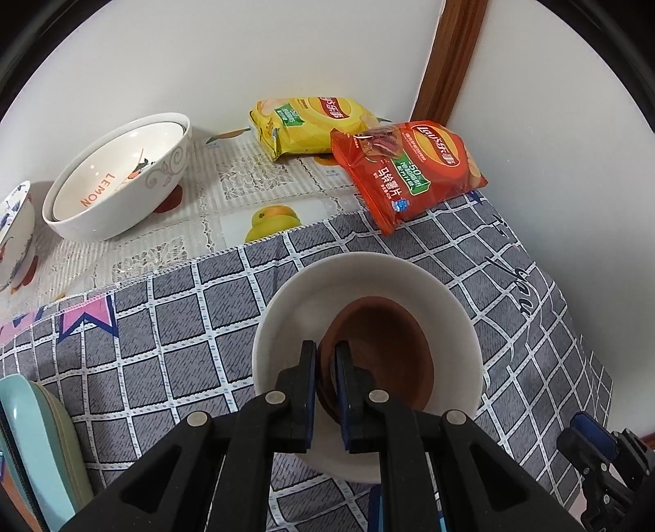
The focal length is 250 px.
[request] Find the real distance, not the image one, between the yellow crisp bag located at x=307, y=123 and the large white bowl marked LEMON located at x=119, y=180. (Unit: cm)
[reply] 25.1 cm.
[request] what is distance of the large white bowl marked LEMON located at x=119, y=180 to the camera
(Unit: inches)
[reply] 8.8 in.
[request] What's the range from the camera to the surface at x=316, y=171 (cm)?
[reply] 27.3 cm.
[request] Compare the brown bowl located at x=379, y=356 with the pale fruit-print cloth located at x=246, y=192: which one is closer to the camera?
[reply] The brown bowl.
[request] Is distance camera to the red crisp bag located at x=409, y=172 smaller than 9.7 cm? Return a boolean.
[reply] False
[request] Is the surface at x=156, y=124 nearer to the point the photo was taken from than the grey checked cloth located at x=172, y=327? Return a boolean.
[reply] False
